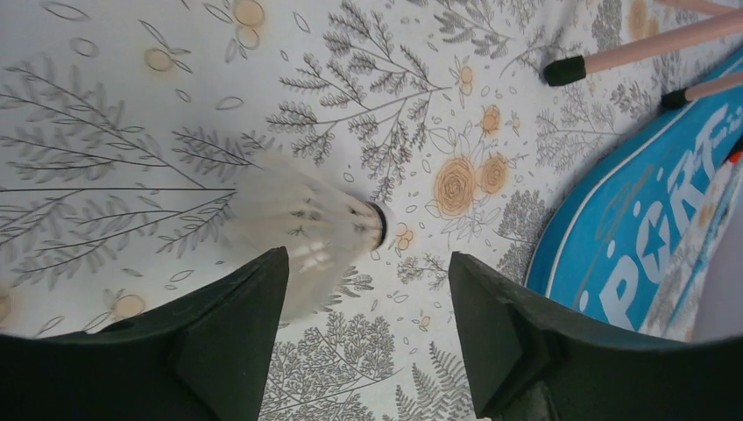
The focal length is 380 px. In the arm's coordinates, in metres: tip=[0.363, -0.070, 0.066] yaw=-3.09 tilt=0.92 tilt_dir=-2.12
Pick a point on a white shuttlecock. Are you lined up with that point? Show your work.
White shuttlecock: pixel (298, 215)
Going straight down, the gripper lands at: (309, 238)
Gap right in the image ≈ -0.005 m
Gap up in the image ≈ 0.012 m
Image right, in the arm's axes = (cos(yaw), sin(yaw)) = (cos(-3.09), sin(-3.09)) = (-0.999, -0.052)
Image up, in the arm's axes = (-sin(yaw), cos(yaw)) = (0.052, -0.999)
Move = gap right × image right + gap up × image up = -0.005 × (-0.999, -0.052) + 0.012 × (0.052, -0.999) = (0.006, -0.012) m
New position = tip + move = (0.363, -0.070) + (0.006, -0.012) = (0.369, -0.082) m
Distance to move = √(0.006² + (-0.012)²) = 0.013 m
Lined up (within 0.02 m)? 0.013 < 0.02, so yes
